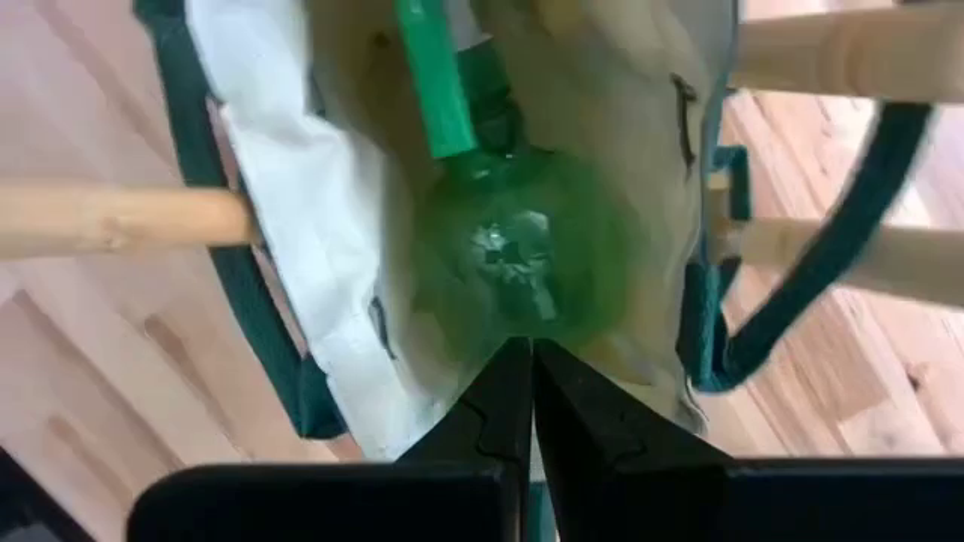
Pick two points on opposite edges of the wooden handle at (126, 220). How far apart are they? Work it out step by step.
Actual size ≈ 1.5 cm
Endpoints: (124, 186), (128, 250)
Size in pixels = √((128 − 124)² + (250 − 186)²) = 64 px
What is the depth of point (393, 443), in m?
0.142
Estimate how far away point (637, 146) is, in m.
0.152
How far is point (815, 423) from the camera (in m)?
0.283
